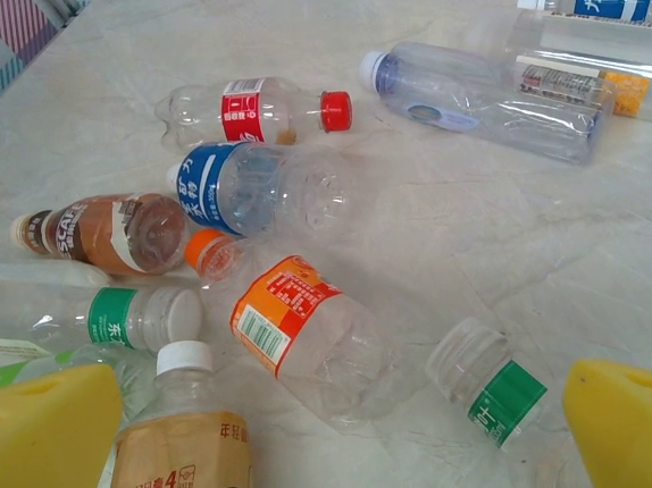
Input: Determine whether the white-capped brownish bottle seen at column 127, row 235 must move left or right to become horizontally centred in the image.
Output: right
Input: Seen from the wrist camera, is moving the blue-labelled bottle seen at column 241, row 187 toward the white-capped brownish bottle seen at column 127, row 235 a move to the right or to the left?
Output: left
